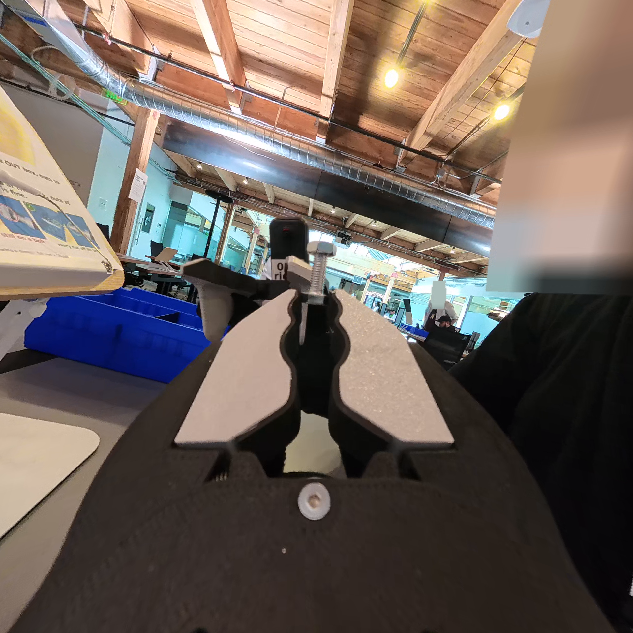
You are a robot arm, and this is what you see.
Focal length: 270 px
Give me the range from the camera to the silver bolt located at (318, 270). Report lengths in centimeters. 13 cm.
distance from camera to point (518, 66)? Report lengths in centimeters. 242 cm.
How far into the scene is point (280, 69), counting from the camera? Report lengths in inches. 128 in.
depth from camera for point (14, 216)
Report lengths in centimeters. 20 cm.
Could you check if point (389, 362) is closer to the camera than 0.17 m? Yep.
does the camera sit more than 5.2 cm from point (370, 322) Yep.
